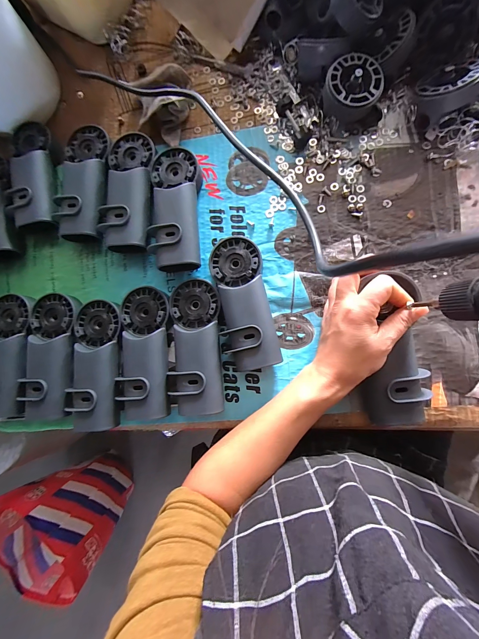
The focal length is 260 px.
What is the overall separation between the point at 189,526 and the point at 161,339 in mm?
185

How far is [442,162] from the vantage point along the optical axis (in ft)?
1.035

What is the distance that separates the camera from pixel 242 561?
0.170 meters

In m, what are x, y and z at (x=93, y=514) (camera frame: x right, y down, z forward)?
(-0.495, 0.659, 0.874)

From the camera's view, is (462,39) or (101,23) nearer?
(462,39)

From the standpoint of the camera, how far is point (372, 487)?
20.2 centimetres

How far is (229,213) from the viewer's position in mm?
346

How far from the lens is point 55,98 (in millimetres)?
382

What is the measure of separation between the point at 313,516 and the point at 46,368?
13.21 inches

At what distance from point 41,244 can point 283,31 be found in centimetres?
43.0

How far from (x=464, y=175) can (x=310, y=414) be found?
0.340 meters

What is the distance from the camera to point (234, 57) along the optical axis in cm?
36.5

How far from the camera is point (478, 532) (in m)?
0.188

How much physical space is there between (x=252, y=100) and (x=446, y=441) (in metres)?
0.589

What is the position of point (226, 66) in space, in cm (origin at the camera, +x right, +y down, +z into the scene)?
(-1.8, -35.3, 36.0)

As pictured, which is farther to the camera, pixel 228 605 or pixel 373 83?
pixel 373 83

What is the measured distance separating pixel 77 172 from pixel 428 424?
53.2cm

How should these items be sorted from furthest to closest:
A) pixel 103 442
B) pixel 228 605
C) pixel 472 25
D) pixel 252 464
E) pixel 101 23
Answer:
pixel 103 442, pixel 101 23, pixel 472 25, pixel 252 464, pixel 228 605

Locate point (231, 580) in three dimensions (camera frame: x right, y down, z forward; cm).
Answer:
(-0.5, 16.3, 16.1)

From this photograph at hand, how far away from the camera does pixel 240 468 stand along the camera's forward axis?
9.91 inches

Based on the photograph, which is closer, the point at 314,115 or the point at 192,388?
the point at 192,388

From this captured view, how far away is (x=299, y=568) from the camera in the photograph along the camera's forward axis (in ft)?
0.530

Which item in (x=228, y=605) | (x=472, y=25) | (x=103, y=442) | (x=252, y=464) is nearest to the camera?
(x=228, y=605)
